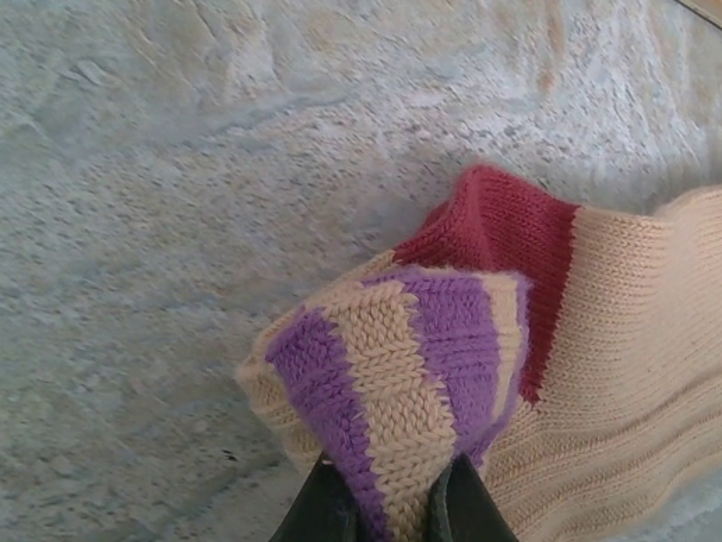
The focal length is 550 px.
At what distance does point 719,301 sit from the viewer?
0.138 m

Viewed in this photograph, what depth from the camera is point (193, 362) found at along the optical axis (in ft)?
0.350

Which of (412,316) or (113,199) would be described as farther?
(113,199)

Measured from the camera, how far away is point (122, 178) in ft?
0.339

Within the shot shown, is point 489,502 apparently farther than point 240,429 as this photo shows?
No

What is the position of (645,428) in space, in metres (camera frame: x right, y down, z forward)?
(0.067, 0.037, 0.127)

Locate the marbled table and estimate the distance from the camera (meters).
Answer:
(148, 204), 0.105 meters

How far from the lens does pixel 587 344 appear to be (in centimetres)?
11.2

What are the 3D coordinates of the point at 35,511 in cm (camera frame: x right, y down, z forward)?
(-5.7, 4.2, 9.7)

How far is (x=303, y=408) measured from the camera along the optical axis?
76mm

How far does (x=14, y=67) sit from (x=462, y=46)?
0.092 meters

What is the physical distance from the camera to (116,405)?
102mm

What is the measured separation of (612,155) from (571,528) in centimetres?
9.4

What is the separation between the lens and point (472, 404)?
0.248ft

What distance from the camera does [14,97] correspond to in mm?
98

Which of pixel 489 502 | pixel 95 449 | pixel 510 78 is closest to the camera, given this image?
pixel 489 502

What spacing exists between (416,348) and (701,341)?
101 mm
